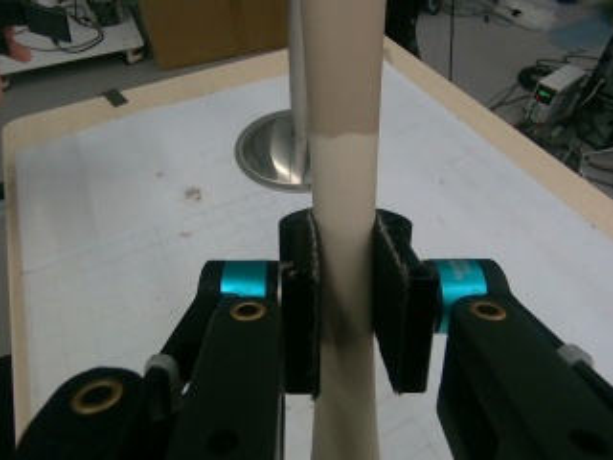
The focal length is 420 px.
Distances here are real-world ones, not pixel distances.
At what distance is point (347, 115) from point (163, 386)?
55 mm

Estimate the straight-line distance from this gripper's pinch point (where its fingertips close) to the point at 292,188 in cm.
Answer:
32.9

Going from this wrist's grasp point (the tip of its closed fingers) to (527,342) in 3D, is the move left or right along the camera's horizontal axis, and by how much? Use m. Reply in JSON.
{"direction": "right", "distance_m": 0.025}

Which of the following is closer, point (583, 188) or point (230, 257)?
point (230, 257)

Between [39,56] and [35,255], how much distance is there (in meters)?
1.78

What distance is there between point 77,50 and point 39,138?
1.55m

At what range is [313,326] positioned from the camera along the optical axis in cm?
7.6

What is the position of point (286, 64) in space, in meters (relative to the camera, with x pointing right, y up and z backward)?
(-0.031, 0.254, -0.637)

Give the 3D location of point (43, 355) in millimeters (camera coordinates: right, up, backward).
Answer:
(-205, -98, -318)

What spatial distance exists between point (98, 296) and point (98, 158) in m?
0.19

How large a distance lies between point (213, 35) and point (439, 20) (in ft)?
4.01

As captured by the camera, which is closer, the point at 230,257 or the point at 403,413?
the point at 403,413

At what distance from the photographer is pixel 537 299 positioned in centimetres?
35.1

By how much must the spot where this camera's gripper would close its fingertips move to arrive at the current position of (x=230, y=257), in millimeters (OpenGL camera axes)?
(-76, -19, -267)

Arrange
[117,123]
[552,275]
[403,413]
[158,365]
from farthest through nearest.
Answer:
[117,123] → [552,275] → [403,413] → [158,365]

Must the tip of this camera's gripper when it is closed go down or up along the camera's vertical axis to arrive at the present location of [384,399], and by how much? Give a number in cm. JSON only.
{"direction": "down", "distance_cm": 11.5}

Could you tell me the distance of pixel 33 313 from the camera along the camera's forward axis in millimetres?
342

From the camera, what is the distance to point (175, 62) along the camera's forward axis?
5.985ft

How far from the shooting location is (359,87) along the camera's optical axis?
0.07m

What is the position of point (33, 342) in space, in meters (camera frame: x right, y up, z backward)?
(-0.217, -0.089, -0.325)

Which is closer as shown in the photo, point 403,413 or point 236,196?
point 403,413

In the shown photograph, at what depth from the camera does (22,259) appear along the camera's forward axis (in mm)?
379

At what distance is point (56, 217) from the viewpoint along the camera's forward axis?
0.41m

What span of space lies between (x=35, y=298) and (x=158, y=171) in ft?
0.58

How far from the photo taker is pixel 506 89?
1.78 metres

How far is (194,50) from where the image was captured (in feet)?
5.99

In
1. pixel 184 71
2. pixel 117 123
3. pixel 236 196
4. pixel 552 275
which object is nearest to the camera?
pixel 552 275
